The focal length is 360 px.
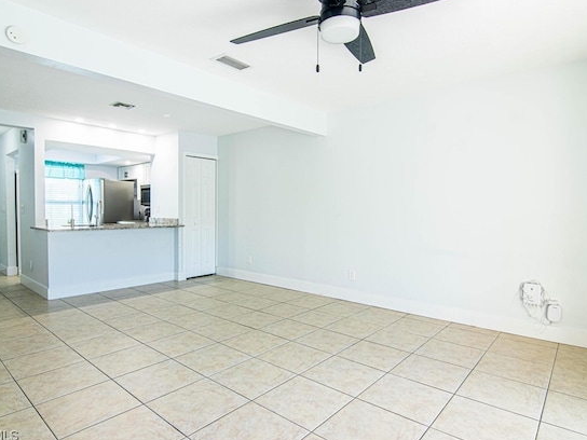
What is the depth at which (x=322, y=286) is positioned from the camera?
16.7 ft

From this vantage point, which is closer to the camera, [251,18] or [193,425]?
[193,425]

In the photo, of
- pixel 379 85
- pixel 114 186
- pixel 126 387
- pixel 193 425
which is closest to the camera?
pixel 193 425

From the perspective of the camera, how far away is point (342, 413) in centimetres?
217

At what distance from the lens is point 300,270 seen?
5356 mm

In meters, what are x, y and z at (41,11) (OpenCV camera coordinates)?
(-1.71, -1.41, 2.40)

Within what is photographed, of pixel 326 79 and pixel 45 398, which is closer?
pixel 45 398

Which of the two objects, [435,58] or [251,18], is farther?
[435,58]

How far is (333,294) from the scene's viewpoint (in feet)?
16.2

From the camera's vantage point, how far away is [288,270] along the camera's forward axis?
217 inches

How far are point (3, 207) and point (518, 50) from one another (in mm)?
8139

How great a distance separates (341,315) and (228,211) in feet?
10.1

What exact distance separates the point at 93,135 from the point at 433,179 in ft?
16.3

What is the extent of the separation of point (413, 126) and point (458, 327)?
2274mm

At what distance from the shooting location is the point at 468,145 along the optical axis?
381cm

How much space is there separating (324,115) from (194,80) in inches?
81.1

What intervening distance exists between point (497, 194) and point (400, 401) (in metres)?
2.39

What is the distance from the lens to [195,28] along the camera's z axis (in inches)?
104

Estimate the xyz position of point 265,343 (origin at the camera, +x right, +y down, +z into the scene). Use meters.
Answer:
(-0.25, 1.13, 3.27)

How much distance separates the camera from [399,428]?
2.03 meters

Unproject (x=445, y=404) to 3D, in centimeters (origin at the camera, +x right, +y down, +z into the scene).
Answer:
(96, 118, 229)

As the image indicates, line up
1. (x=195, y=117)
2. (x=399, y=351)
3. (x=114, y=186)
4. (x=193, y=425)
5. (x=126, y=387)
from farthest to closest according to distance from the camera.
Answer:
(x=114, y=186), (x=195, y=117), (x=399, y=351), (x=126, y=387), (x=193, y=425)

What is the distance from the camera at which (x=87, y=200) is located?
7139 mm
